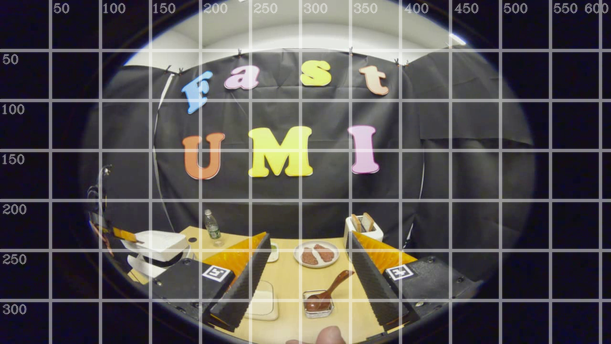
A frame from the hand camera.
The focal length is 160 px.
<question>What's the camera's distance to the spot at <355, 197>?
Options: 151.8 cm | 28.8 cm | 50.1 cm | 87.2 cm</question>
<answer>87.2 cm</answer>
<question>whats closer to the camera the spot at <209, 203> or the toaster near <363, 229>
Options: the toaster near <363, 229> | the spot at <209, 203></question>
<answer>the toaster near <363, 229></answer>
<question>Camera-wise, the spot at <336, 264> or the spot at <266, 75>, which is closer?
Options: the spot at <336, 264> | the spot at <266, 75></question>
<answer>the spot at <336, 264></answer>
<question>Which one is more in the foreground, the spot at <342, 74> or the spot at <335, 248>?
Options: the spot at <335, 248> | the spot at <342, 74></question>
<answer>the spot at <335, 248></answer>
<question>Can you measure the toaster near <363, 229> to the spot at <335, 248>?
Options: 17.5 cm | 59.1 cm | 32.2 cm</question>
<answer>17.5 cm</answer>
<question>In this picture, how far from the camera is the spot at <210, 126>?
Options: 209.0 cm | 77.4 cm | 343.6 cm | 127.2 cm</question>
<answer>77.4 cm</answer>
